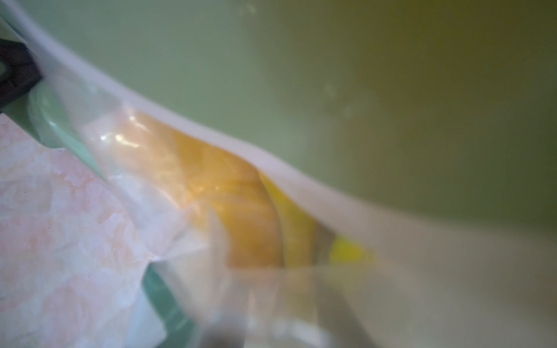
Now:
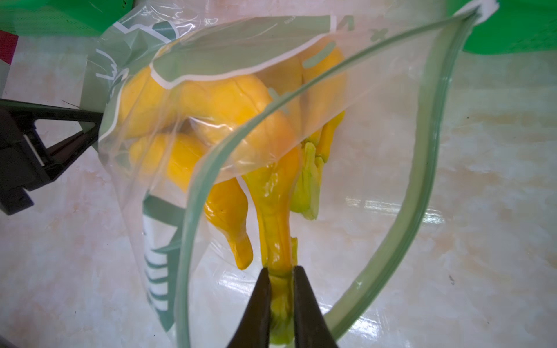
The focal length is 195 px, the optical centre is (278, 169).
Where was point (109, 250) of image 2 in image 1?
[94, 281]
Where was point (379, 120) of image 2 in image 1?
out of view
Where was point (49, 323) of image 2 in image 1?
out of view
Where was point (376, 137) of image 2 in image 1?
out of view
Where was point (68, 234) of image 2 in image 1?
[50, 252]
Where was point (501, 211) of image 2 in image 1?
out of view
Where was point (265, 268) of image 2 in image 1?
moved
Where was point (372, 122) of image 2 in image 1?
out of view
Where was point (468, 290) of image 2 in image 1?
out of view
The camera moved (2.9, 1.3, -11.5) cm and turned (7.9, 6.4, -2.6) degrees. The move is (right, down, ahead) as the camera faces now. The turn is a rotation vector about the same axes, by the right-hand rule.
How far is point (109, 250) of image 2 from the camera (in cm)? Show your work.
Same point in image 1: (94, 281)
Lens distortion: small, but non-square pixels can throw off triangulation
Depth ≈ 27.1 cm
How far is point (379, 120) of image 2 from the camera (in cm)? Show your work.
Same point in image 1: out of view, so can't triangulate
Depth ≈ 20.1 cm
